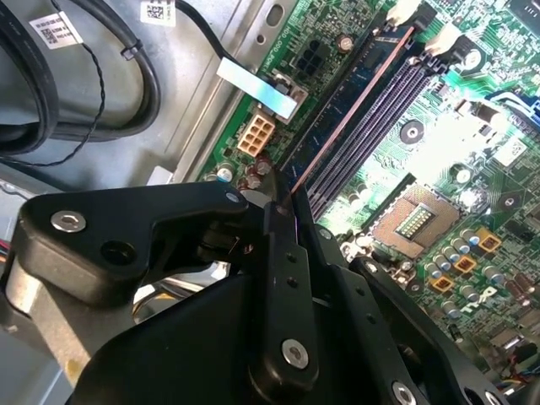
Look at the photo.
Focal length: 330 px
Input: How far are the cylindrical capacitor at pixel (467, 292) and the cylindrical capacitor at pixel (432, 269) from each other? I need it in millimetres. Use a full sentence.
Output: The direct distance between the cylindrical capacitor at pixel (467, 292) and the cylindrical capacitor at pixel (432, 269) works out to 35 mm.
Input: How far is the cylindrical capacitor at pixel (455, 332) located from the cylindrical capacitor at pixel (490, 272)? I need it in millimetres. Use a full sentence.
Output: The distance separating the cylindrical capacitor at pixel (455, 332) and the cylindrical capacitor at pixel (490, 272) is roughly 53 mm.
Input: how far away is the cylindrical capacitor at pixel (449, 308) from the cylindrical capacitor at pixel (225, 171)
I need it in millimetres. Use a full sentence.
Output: The actual distance between the cylindrical capacitor at pixel (225, 171) and the cylindrical capacitor at pixel (449, 308) is close to 174 mm.
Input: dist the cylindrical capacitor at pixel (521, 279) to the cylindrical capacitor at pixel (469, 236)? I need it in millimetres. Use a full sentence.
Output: The cylindrical capacitor at pixel (469, 236) lies at a distance from the cylindrical capacitor at pixel (521, 279) of about 61 mm.
